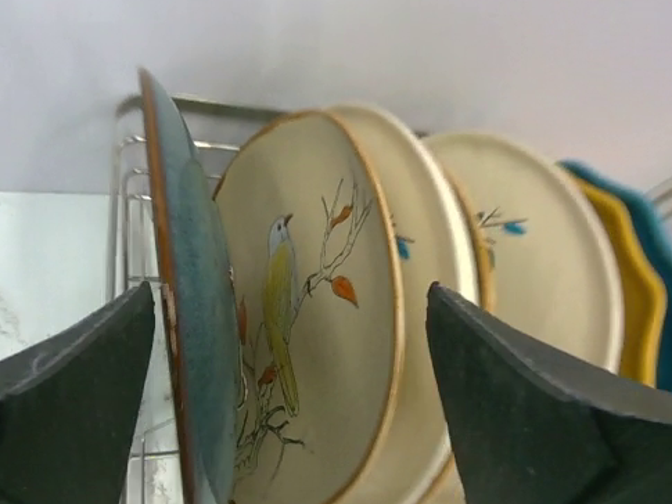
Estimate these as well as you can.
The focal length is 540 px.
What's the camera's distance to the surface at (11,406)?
7.3 cm
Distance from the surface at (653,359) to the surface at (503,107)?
20.8 cm
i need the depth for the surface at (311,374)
25.8 cm
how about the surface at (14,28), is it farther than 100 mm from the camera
yes
